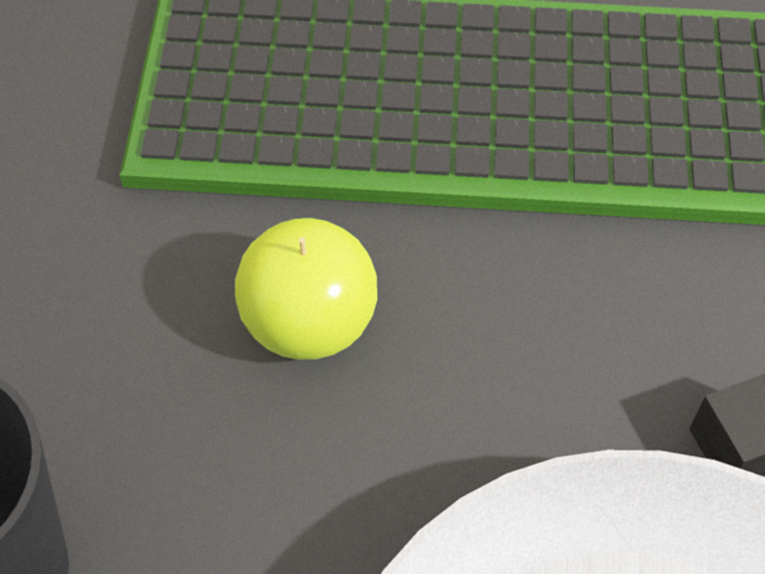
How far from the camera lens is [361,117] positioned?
626mm

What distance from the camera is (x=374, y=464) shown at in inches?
21.51

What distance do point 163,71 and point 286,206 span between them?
97mm

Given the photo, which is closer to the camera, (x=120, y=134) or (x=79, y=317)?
(x=79, y=317)

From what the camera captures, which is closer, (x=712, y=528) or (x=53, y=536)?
(x=53, y=536)

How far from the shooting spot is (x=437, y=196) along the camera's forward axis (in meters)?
0.610

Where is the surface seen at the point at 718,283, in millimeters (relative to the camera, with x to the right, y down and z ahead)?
(158, -2, 596)

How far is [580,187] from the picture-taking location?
0.607 metres

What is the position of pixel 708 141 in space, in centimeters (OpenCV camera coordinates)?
(15.9, -7.1, 61.9)

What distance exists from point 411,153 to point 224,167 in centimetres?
9.1

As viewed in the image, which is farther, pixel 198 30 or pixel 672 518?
pixel 198 30

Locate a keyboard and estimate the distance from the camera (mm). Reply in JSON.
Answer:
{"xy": [457, 105], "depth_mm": 634}

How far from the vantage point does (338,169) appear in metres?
0.612

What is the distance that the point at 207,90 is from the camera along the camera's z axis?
0.634m

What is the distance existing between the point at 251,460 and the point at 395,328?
91mm

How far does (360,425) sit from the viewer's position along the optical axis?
55.6 centimetres

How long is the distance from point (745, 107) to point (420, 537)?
11.36 inches

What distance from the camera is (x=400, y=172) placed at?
61.1 cm
